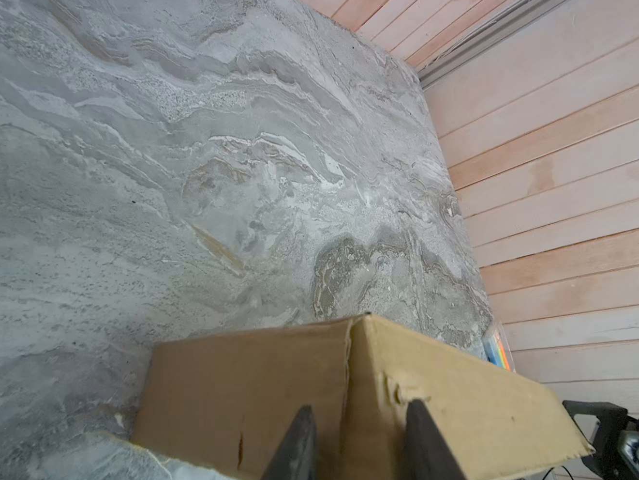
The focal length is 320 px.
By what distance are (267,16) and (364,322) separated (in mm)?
388

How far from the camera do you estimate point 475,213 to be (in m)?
0.74

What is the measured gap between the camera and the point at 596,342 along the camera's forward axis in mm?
630

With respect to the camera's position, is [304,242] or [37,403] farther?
[304,242]

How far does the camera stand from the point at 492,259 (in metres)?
0.74

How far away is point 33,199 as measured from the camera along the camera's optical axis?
19.6 centimetres

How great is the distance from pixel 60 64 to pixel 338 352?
9.61 inches

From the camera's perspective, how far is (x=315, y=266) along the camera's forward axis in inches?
13.06

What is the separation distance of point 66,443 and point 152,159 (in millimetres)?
162

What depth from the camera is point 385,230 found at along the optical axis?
0.45 m

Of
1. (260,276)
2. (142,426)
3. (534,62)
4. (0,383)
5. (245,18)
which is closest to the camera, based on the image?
(0,383)

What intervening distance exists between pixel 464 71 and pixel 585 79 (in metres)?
0.24

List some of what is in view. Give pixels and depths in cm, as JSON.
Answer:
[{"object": "paper box", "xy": [458, 397], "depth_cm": 12.0}]

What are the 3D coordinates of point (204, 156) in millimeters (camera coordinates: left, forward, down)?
(90, 275, -63)

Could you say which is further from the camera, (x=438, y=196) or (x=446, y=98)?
(x=446, y=98)

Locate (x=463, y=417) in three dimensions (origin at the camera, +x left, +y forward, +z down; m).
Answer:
(-0.054, 0.115, 0.061)

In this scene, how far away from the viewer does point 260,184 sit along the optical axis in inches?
12.11

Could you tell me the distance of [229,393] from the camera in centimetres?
13.8
